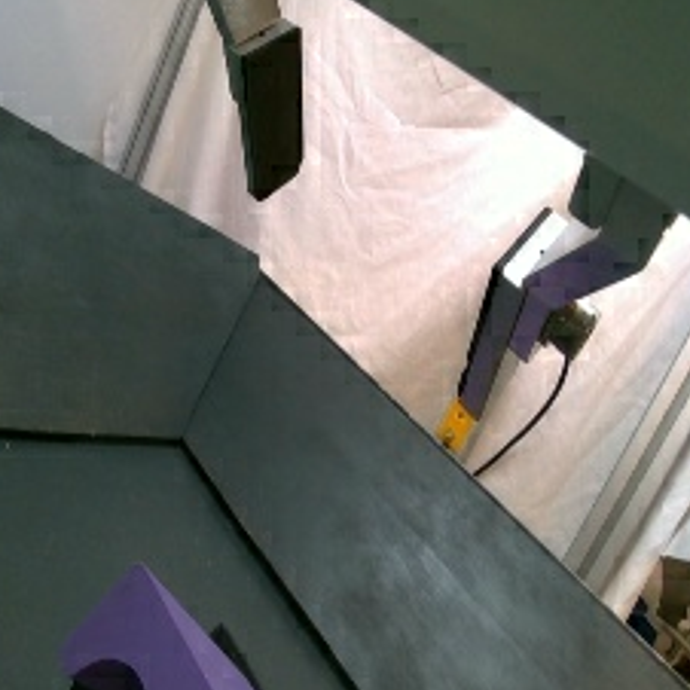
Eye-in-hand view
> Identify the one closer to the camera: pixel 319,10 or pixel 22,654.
Pixel 22,654 is nearer the lens.
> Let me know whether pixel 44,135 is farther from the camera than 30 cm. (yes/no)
yes
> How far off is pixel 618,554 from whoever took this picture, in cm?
Somewhere near 48.2 cm.
